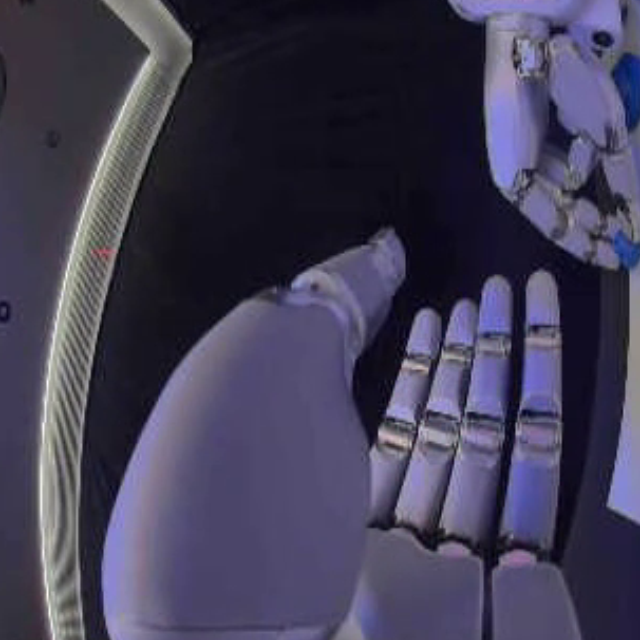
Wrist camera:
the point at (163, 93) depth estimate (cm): 115.3
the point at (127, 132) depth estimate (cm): 105.1
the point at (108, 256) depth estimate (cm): 99.3
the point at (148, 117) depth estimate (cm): 110.4
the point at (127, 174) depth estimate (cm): 104.3
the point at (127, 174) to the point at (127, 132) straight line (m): 0.183
